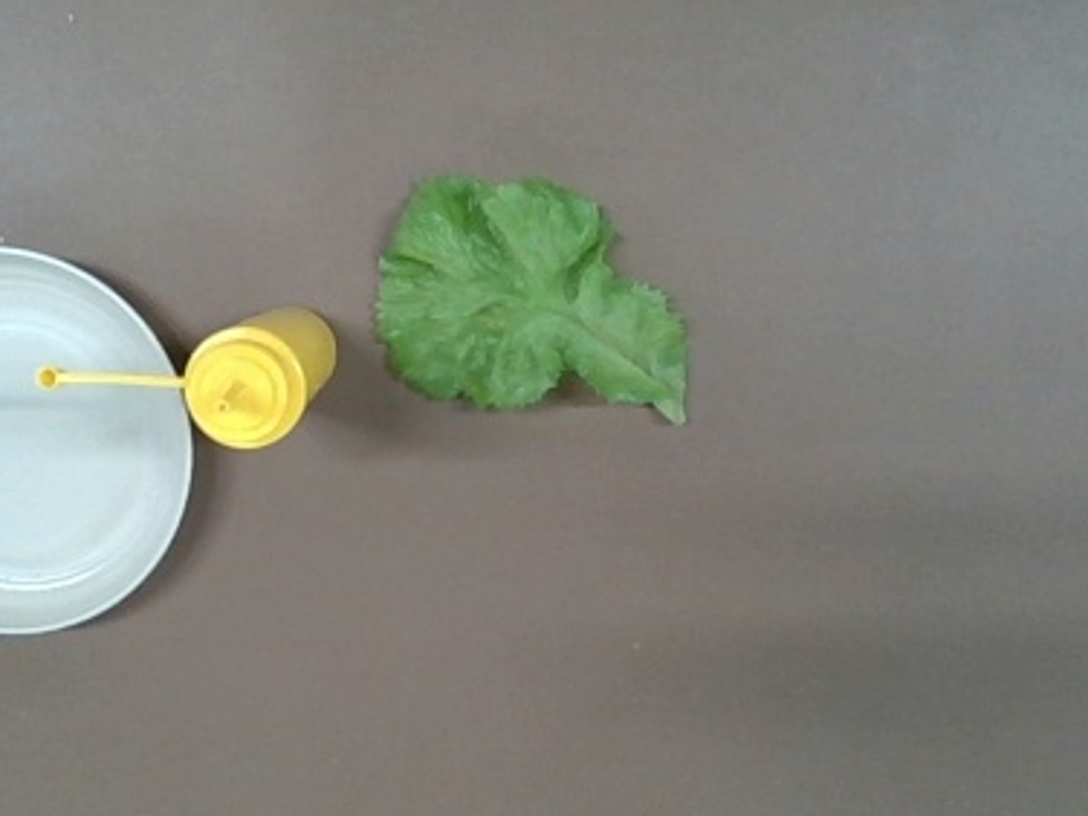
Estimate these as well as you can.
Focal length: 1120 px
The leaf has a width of 14.2cm.
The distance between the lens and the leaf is 54.7cm.
